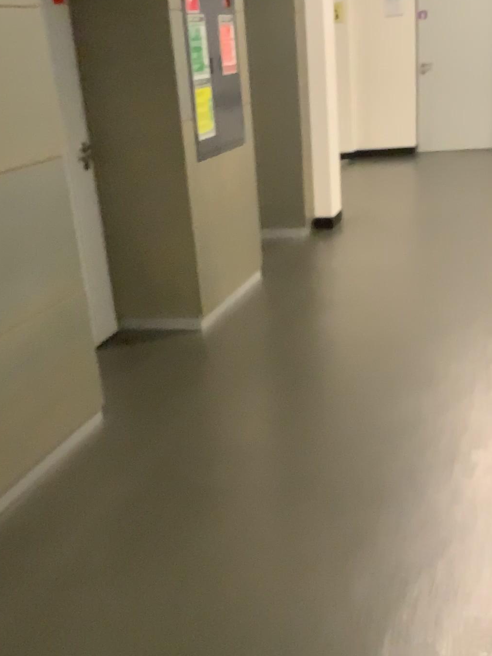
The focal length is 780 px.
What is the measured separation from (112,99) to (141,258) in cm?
82

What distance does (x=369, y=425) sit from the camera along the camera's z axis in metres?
3.00

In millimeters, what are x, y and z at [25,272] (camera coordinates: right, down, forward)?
(-771, -192, 2698)

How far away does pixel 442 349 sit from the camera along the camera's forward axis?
3640mm

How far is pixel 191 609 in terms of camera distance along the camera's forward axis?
207 centimetres

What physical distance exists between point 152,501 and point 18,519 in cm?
45

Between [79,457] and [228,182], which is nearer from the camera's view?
[79,457]

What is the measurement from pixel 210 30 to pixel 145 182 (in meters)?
0.97

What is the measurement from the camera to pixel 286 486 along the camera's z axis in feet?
8.65

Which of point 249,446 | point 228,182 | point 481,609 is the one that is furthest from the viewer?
point 228,182

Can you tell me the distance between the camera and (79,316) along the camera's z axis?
300 centimetres

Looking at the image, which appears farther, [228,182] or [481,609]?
[228,182]

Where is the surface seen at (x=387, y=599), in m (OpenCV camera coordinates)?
(0.37, 0.71, 2.06)

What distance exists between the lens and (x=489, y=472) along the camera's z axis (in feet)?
8.59

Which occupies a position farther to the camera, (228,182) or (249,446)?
(228,182)

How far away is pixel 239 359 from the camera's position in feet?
12.3

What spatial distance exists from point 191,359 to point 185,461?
1.01 meters

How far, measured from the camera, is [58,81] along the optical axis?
3229 millimetres

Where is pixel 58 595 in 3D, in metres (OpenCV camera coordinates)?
(-0.53, 0.75, 2.17)

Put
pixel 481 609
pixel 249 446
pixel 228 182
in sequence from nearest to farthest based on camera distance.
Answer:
pixel 481 609 < pixel 249 446 < pixel 228 182

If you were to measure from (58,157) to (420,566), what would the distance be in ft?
6.23

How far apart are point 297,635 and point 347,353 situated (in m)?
1.89

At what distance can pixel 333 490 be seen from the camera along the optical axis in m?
2.59
